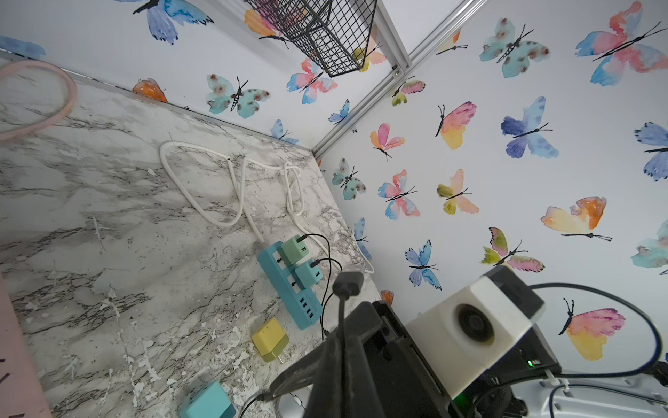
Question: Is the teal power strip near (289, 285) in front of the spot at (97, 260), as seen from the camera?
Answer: No.

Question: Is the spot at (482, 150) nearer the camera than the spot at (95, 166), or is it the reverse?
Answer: spot at (95, 166)

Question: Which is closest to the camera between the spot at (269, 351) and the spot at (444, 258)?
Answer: spot at (269, 351)

